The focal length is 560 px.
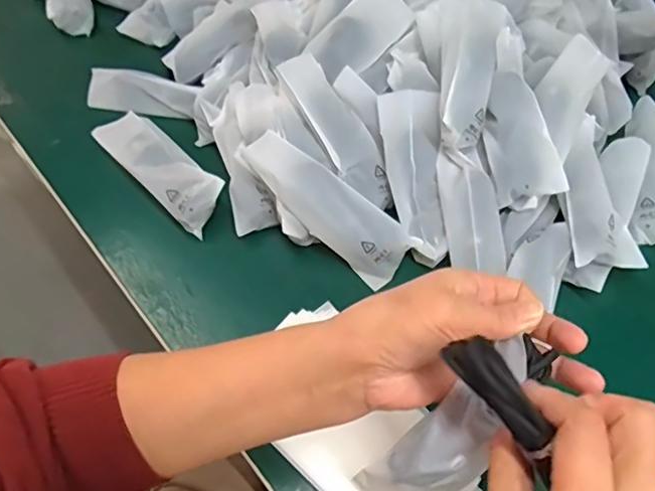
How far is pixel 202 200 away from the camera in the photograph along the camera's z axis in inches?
18.82

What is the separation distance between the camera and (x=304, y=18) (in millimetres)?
551

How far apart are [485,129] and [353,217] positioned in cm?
13.9

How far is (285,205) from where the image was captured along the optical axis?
460mm

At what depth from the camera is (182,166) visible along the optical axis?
500mm

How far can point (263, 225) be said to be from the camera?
1.619ft

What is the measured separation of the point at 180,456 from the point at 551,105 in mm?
397

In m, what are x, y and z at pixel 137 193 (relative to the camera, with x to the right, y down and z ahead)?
(-0.175, -0.048, 0.529)

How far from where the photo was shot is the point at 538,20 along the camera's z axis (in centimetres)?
52.8

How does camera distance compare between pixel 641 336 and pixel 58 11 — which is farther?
pixel 58 11

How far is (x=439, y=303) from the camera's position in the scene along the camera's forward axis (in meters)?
0.282

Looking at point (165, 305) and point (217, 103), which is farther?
point (217, 103)

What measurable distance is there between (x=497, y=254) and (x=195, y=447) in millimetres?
267

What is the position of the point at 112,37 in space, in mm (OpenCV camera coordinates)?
(-243, -236, 652)

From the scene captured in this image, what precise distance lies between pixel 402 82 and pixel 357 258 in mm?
160

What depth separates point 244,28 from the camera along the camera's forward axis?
1.895ft

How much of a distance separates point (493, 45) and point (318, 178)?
0.626 feet

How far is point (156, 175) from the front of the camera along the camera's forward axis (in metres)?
0.502

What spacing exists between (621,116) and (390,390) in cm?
39.4

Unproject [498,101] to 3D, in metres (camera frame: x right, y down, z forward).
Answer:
(0.142, -0.120, 0.458)

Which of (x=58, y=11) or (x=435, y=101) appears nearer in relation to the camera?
(x=435, y=101)

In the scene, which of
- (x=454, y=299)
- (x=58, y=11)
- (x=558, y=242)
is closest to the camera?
(x=454, y=299)

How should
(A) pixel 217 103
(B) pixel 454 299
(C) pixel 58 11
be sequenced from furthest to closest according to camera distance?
(C) pixel 58 11, (A) pixel 217 103, (B) pixel 454 299
